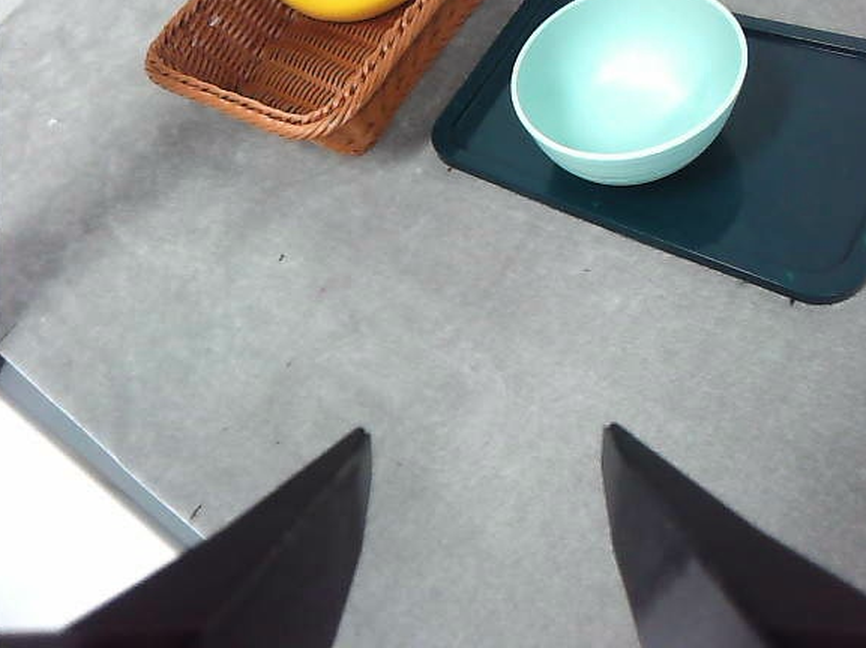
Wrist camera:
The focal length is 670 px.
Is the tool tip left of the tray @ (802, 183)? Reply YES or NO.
YES
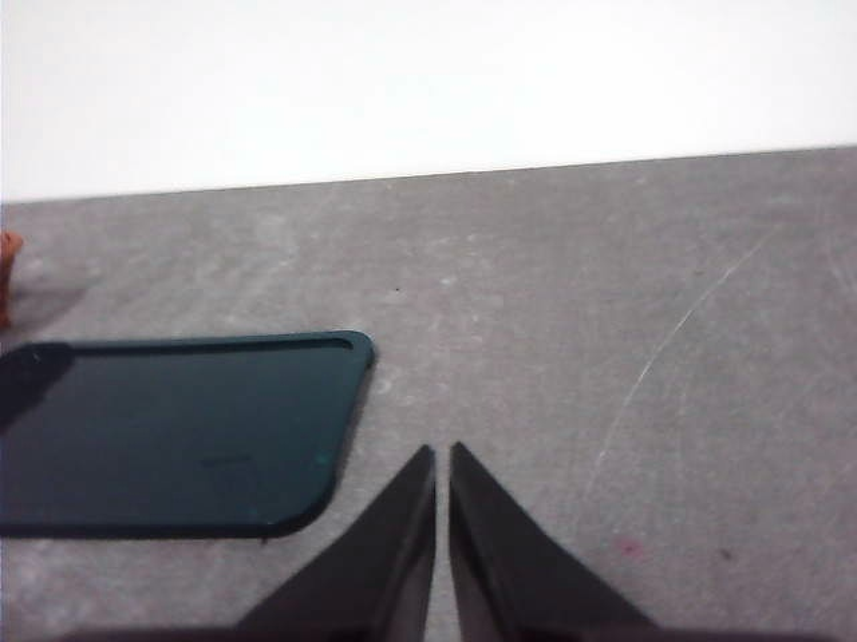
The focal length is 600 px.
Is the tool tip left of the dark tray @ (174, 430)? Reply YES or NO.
NO
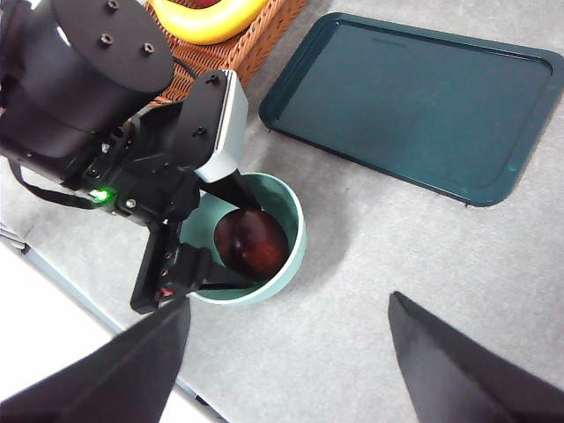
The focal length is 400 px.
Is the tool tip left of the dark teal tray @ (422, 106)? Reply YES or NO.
YES
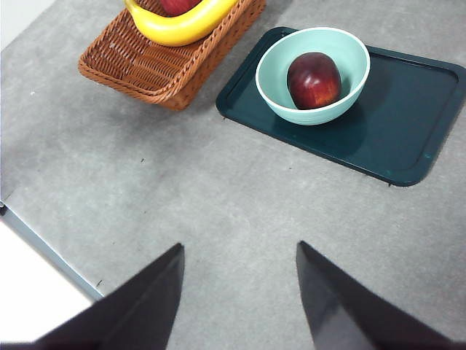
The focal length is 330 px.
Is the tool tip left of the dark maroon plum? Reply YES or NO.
YES
